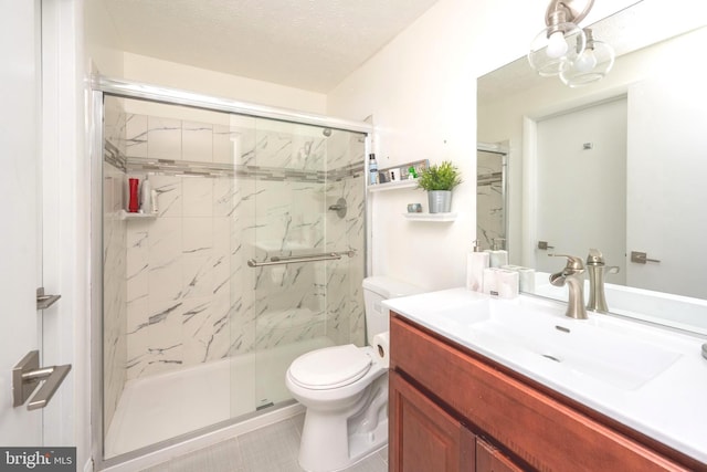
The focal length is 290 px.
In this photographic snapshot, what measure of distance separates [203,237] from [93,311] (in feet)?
3.36

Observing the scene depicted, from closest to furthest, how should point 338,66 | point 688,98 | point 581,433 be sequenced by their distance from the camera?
point 581,433 < point 688,98 < point 338,66

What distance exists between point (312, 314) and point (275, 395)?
21.8 inches

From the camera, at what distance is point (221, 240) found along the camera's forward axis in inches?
92.0

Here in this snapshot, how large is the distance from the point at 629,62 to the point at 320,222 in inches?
65.7

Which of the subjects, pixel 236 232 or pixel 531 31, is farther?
pixel 236 232

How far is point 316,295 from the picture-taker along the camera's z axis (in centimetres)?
214

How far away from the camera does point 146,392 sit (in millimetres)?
2002

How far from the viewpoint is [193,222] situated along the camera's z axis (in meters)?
2.26

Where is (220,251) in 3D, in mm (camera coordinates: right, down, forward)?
(-1059, 123, 2338)

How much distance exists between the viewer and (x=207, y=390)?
2.03 metres

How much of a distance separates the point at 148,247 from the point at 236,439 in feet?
4.72

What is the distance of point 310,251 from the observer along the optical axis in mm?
2066

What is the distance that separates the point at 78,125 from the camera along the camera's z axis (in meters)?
1.18

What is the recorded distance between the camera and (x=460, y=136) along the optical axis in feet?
4.76

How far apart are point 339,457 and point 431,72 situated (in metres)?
2.03

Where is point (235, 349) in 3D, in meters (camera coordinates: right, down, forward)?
(-0.84, 0.81, 2.10)

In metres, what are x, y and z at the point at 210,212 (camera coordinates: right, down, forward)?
(-1.13, -0.18, 2.31)

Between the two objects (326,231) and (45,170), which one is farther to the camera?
(326,231)

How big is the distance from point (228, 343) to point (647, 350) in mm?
2411

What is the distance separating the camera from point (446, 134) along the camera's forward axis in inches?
60.1

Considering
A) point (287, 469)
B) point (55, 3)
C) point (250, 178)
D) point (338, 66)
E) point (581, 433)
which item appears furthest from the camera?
point (338, 66)

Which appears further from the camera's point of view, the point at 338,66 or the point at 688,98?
the point at 338,66
